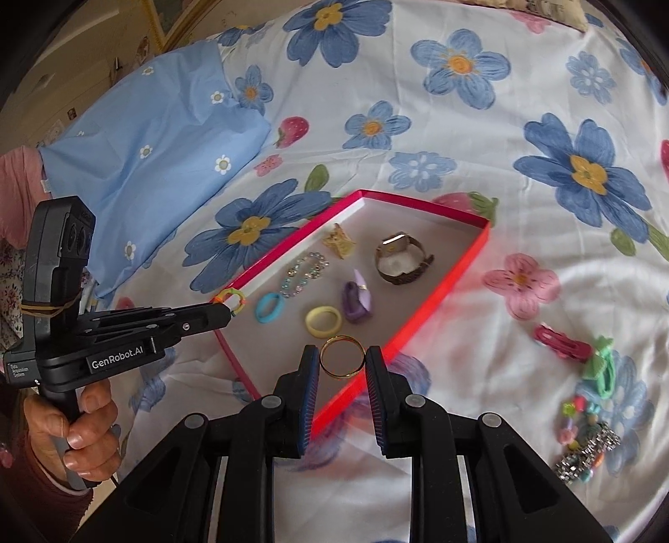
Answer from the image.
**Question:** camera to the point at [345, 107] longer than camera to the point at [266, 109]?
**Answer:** No

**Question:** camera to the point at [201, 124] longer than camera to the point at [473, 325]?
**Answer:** Yes

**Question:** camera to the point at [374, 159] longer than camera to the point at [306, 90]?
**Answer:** No

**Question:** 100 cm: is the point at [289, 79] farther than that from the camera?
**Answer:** No

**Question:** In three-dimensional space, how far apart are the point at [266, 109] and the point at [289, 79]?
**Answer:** ~13.5 cm

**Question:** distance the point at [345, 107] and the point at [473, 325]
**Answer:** ~51.9 cm

